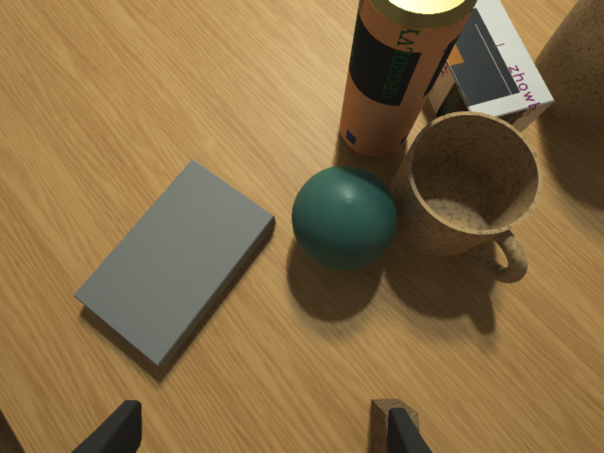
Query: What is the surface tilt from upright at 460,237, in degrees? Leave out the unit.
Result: 0
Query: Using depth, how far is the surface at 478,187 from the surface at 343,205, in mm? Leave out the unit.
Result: 124
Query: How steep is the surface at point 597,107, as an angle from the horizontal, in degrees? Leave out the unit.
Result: 86
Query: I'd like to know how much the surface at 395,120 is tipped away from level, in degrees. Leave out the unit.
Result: 90
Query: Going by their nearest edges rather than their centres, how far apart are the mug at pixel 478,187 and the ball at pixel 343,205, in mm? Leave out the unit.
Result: 5
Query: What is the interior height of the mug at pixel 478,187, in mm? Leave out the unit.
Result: 55
